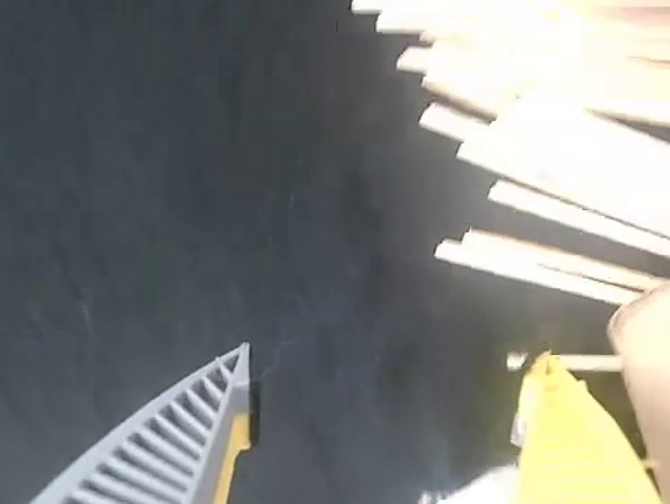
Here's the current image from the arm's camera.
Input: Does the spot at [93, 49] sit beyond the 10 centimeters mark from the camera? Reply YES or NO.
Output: YES
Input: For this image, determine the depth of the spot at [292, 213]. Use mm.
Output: 251 millimeters
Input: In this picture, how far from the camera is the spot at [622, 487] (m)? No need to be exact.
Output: 0.09 meters
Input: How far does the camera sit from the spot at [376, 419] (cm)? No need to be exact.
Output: 26 centimeters
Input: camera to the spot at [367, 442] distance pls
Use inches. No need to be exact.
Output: 10 inches
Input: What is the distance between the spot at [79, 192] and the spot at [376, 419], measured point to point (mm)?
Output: 155 millimeters
